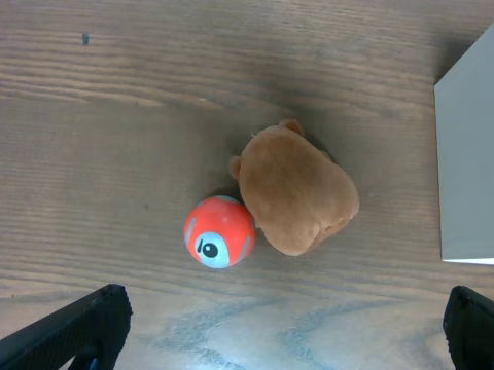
Tell me: right or left, which direction moves the gripper away from the brown plush toy?
left
Based on the image, should the gripper go right or left to steer clear of the orange ball?
right
Would the fingertips move past the brown plush toy with the gripper advancing 20cm?
yes
